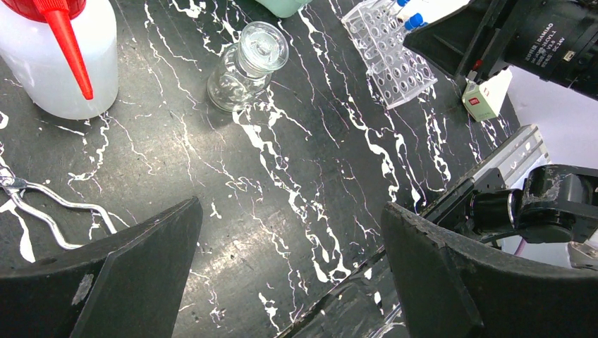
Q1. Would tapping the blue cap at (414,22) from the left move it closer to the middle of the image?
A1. no

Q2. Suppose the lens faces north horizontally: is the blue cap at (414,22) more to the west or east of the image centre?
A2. east

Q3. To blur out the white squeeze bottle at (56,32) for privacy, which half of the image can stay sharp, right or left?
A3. right

